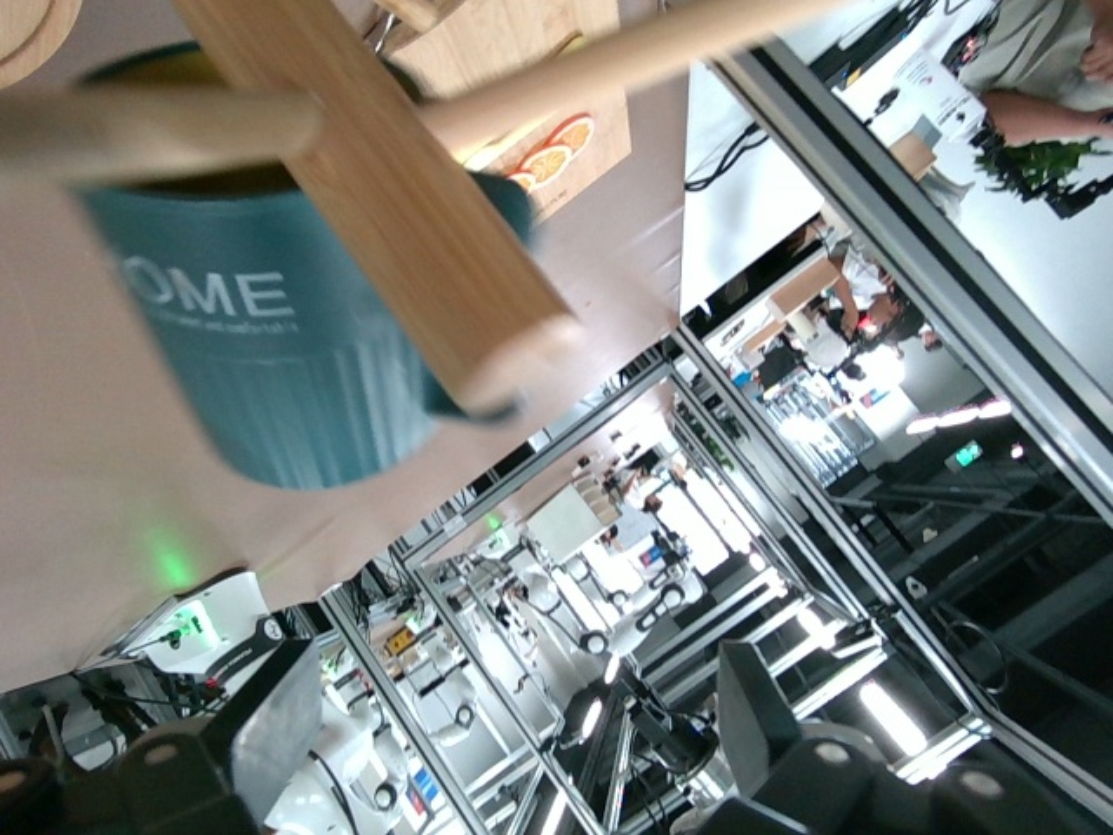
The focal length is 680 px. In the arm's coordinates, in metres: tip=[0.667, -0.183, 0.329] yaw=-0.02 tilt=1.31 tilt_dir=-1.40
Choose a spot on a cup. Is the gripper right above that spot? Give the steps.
Cup: pixel (279, 340)
Spot straight below the gripper: (360, 456)
Error right in the image ≈ 0.005 m (as if seen from straight overhead; perspective puts the point's pixel left of the landing spot)
Error up in the image ≈ 0.039 m
Image right, in the arm's axes = (cos(yaw), sin(yaw)) = (cos(-0.02), sin(-0.02)) = (1.000, -0.020)
Image up, in the arm's axes = (-sin(yaw), cos(yaw)) = (0.020, 1.000)
Move = error right × image right + error up × image up = 0.005 × (1.000, -0.020) + 0.039 × (0.020, 1.000) = (0.006, 0.039) m
Goal = tip + move = (0.667, -0.183) + (0.006, 0.039) = (0.673, -0.144) m
Distance to move = √(0.006² + 0.039²) = 0.039 m
Lined up (within 0.02 m)? 0.039 ≥ 0.02, so no
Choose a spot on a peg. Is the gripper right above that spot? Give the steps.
Peg: pixel (159, 133)
Spot straight below the gripper: (360, 456)
Error right in the image ≈ 0.014 m (as if seen from straight overhead; perspective puts the point's pixel left of the landing spot)
Error up in the image ≈ 0.085 m
Image right, in the arm's axes = (cos(yaw), sin(yaw)) = (cos(-0.02), sin(-0.02)) = (1.000, -0.020)
Image up, in the arm's axes = (-sin(yaw), cos(yaw)) = (0.020, 1.000)
Move = error right × image right + error up × image up = 0.014 × (1.000, -0.020) + 0.085 × (0.020, 1.000) = (0.016, 0.085) m
Goal = tip + move = (0.667, -0.183) + (0.016, 0.085) = (0.683, -0.098) m
Distance to move = √(0.016² + 0.085²) = 0.086 m
Lined up (within 0.02 m)? 0.086 ≥ 0.02, so no
